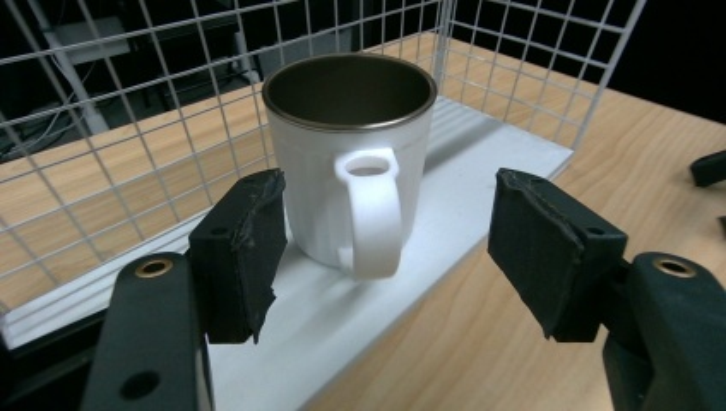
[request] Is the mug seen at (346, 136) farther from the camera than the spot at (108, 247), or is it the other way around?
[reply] the spot at (108, 247)
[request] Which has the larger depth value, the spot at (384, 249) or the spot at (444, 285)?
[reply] the spot at (444, 285)
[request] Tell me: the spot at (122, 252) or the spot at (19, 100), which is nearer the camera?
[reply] the spot at (122, 252)
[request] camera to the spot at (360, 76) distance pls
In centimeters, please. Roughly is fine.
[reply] 22 cm
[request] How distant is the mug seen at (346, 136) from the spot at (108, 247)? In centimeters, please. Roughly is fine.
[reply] 20 cm
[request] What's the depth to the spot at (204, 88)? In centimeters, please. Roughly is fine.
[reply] 178 cm
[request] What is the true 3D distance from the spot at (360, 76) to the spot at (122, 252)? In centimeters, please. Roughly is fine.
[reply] 18 cm
